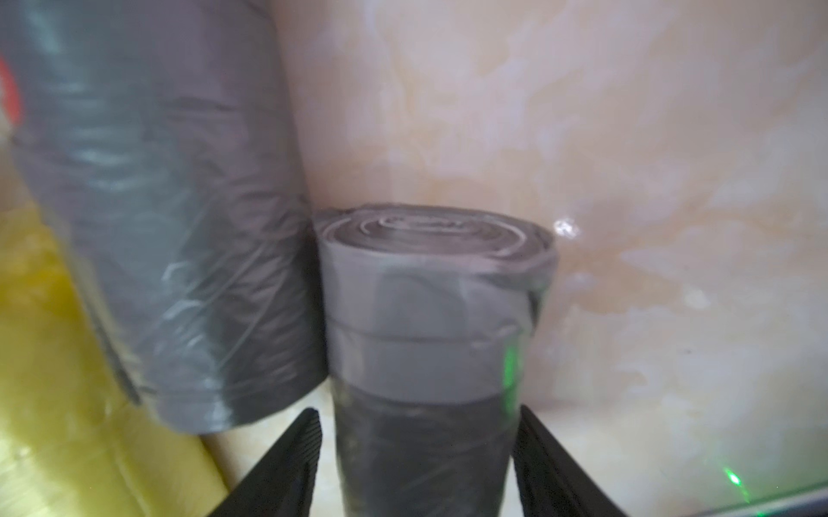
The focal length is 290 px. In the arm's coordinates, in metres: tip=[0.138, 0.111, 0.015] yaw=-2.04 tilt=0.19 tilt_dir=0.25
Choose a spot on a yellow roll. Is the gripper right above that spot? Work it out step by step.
Yellow roll: at (90, 460)
Going straight down, the gripper lands at: (415, 399)
Offset right in the image ≈ -0.083 m
Offset up in the image ≈ 0.006 m (measured parallel to the ground, though from here the point appears below the landing spot)
Image right, in the arm's axes = (cos(yaw), sin(yaw)) = (cos(-2.04), sin(-2.04)) = (-0.452, -0.892)
Image up, in the arm's axes = (-sin(yaw), cos(yaw)) = (0.892, -0.452)
Move = offset right × image right + offset up × image up = -0.083 × (-0.452, -0.892) + 0.006 × (0.892, -0.452) = (0.043, 0.071) m
Goal = tip + move = (0.138, 0.111) + (0.043, 0.071) = (0.181, 0.182) m
Length of the move = √(0.043² + 0.071²) = 0.083 m
Lined up (within 0.02 m)? 0.083 ≥ 0.02, so no
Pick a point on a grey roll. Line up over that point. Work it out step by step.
Grey roll: at (156, 149)
Going straight down, the gripper lands at: (415, 399)
Offset right in the image ≈ -0.038 m
Offset up in the image ≈ 0.079 m
Image right, in the arm's axes = (cos(yaw), sin(yaw)) = (cos(-2.04), sin(-2.04)) = (-0.452, -0.892)
Image up, in the arm's axes = (-sin(yaw), cos(yaw)) = (0.892, -0.452)
Move = offset right × image right + offset up × image up = -0.038 × (-0.452, -0.892) + 0.079 × (0.892, -0.452) = (0.088, -0.002) m
Goal = tip + move = (0.138, 0.111) + (0.088, -0.002) = (0.226, 0.109) m
Length of the move = √(0.088² + (-0.002)²) = 0.088 m
Already lined up (within 0.02 m)? 0.088 ≥ 0.02, so no
